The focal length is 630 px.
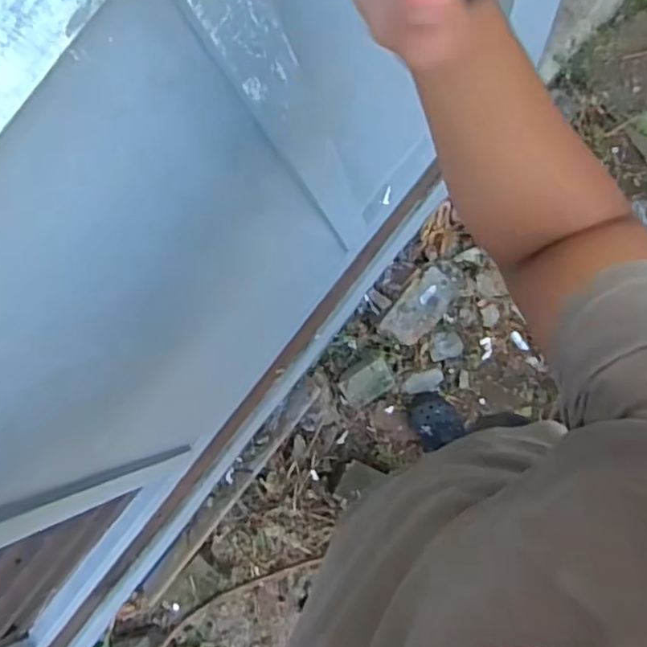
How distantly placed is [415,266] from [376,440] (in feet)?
1.453

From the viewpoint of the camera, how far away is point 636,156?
1.543 metres

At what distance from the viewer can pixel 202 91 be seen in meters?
0.401

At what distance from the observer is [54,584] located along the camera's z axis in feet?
3.382

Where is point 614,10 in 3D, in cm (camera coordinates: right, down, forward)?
(73.6, -79.9, 153.9)

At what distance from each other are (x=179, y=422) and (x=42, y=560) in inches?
10.72

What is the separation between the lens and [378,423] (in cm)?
157.8

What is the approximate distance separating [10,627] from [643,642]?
3.429 feet

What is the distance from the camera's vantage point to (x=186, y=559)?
154.7cm

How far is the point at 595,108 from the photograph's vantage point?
5.055 feet

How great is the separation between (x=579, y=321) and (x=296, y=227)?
469mm

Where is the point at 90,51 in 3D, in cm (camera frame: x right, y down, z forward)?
(-11.9, -13.9, 30.4)

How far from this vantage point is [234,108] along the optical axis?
0.441m

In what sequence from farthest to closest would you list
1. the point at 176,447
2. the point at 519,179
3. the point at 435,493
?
the point at 176,447 > the point at 435,493 > the point at 519,179

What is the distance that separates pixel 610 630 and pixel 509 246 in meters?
0.229

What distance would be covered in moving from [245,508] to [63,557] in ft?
1.953

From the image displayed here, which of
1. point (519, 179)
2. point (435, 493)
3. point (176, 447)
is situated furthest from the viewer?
point (176, 447)

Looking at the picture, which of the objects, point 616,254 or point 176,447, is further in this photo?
point 176,447

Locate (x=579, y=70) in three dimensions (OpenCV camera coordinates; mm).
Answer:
(649, -648, 1552)

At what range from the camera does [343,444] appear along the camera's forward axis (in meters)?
1.570

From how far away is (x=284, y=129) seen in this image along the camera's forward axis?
1.727 ft

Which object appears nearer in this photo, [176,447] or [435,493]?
[435,493]
